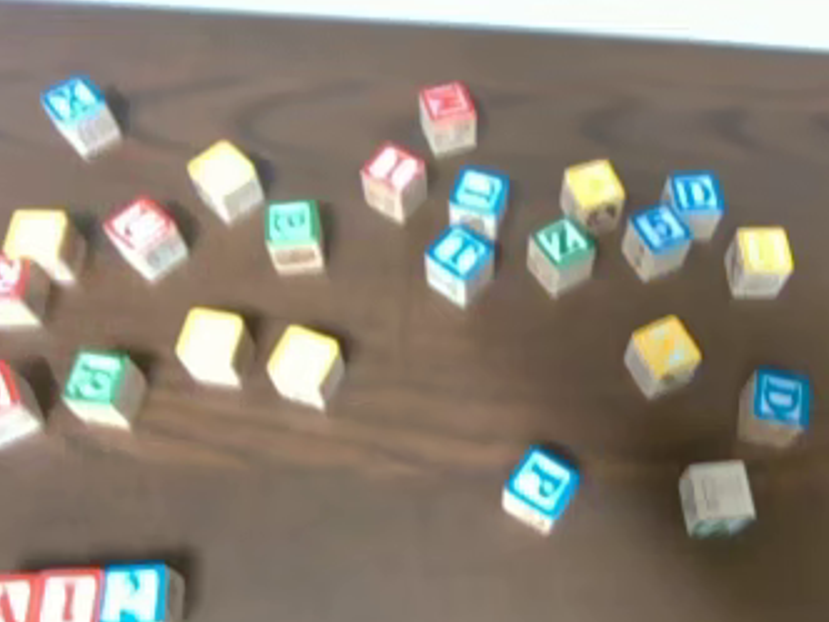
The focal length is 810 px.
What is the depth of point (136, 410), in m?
0.454
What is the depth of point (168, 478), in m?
0.444
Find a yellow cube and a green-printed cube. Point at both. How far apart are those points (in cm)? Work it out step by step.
Yellow cube: at (305, 360), depth ≈ 44.4 cm
Green-printed cube: at (293, 233), depth ≈ 47.8 cm
Difference across the image ≈ 7.9 cm
Depth difference = 47.8 - 44.4 = 3.4 cm
Distance = √(difference across the image² + depth difference²) = √(7.9² + 3.4²) = 8.6 cm
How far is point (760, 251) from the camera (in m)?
0.493
